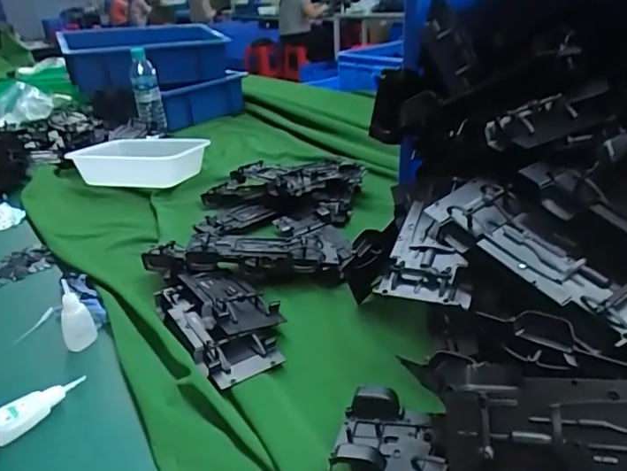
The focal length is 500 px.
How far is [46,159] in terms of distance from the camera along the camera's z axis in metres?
1.091

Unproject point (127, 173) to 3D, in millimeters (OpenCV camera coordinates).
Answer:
(-351, -118, 945)

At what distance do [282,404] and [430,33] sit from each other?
15.86 inches

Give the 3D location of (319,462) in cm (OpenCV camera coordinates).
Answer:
(0.5, 18.3, 40.7)

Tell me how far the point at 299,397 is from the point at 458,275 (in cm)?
18.8

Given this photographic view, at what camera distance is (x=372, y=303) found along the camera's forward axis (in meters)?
0.619

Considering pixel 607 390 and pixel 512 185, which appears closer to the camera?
pixel 607 390

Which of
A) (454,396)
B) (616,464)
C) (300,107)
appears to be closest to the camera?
(616,464)

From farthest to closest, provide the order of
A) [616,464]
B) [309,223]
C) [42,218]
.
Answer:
[42,218], [309,223], [616,464]

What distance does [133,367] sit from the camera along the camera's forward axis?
518 mm

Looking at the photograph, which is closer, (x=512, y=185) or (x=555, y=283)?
(x=555, y=283)

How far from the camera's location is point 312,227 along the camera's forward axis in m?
0.760

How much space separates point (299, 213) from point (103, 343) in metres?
0.353

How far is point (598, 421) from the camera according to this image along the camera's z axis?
10.63 inches

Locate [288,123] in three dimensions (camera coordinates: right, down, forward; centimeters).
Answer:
(-7.6, -33.9, 152.3)

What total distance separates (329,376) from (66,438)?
0.248 m

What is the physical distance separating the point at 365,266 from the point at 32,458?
37.4 centimetres

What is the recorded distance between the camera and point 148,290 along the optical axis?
643 mm

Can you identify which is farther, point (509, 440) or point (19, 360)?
point (19, 360)

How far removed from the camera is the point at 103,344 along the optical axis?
567 mm

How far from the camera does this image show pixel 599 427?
270 millimetres

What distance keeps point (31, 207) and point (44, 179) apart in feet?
0.595

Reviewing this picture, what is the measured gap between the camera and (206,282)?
604 mm
